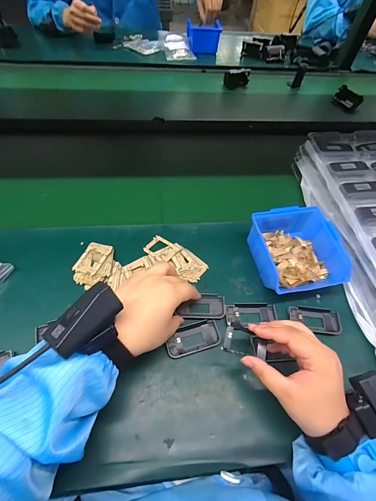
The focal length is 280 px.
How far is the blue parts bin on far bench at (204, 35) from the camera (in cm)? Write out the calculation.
Edge pixels: (215, 21), (215, 54)
True size: about 11.6 cm
Apparent size = 54 - 21 = 33 px
Depth = focal length * true size / apparent size = 280 * 11.6 / 33 = 98.4 cm
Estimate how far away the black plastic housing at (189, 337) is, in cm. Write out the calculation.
Edge pixels: (165, 347), (218, 330)
True size: about 7.8 cm
Apparent size = sqrt((218 - 165)^2 + (347 - 330)^2) = 56 px
Depth = focal length * true size / apparent size = 280 * 7.8 / 56 = 39.0 cm
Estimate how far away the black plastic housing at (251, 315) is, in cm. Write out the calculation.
Edge pixels: (225, 315), (276, 314)
True size: about 7.7 cm
Apparent size = sqrt((276 - 225)^2 + (315 - 314)^2) = 51 px
Depth = focal length * true size / apparent size = 280 * 7.7 / 51 = 42.3 cm
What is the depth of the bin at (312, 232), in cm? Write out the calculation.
Edge pixels: (249, 250), (346, 251)
True size: about 15.8 cm
Apparent size = sqrt((346 - 249)^2 + (251 - 250)^2) = 97 px
Depth = focal length * true size / apparent size = 280 * 15.8 / 97 = 45.6 cm
